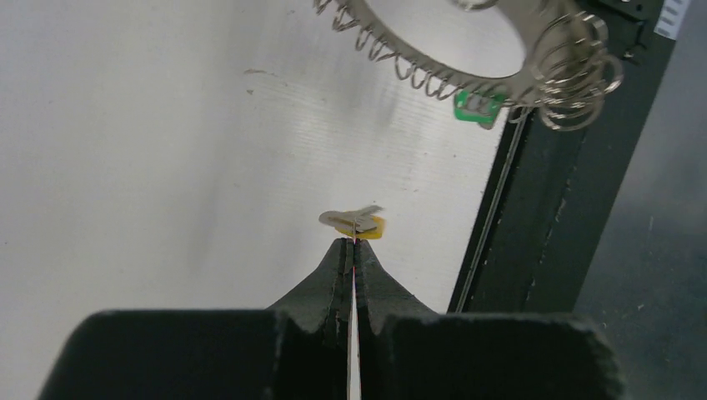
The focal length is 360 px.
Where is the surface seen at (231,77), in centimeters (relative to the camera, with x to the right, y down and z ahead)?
(-10.2, -10.1, 29.1)

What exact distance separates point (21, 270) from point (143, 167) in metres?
0.128

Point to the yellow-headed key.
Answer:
[352, 220]

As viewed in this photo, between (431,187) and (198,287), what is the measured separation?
0.754 feet

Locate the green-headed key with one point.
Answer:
(478, 107)

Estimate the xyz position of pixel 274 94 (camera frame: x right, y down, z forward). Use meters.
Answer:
(-0.069, -0.090, 0.299)

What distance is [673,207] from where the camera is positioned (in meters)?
0.408

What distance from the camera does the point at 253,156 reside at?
12.05 inches

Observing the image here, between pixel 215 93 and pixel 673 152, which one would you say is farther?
pixel 673 152

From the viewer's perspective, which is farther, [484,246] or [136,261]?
[484,246]

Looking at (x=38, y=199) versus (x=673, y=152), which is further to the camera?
(x=673, y=152)

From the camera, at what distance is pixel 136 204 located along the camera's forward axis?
0.295 meters

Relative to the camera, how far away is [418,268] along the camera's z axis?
358 millimetres

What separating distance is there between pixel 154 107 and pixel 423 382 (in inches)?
12.46

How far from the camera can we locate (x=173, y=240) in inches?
12.09

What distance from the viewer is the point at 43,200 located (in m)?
0.281

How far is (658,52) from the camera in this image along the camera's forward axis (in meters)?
0.363

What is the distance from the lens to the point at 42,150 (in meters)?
0.274

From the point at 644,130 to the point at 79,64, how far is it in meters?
0.525
